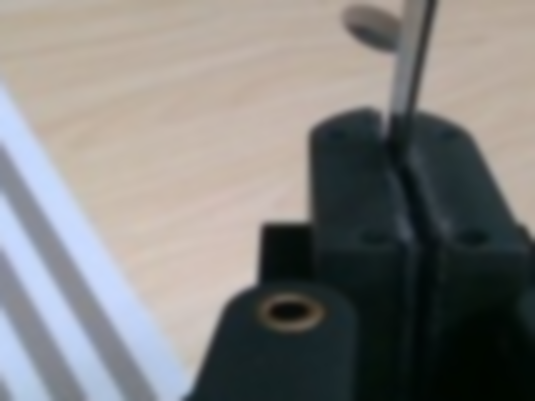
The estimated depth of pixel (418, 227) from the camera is 85mm.
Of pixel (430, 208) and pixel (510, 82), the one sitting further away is pixel (510, 82).
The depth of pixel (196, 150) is 407mm.
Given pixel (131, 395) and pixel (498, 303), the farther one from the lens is pixel (131, 395).
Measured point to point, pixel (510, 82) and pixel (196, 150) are 239mm apart.
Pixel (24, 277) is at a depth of 333mm.
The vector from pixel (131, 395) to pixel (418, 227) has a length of 249mm.
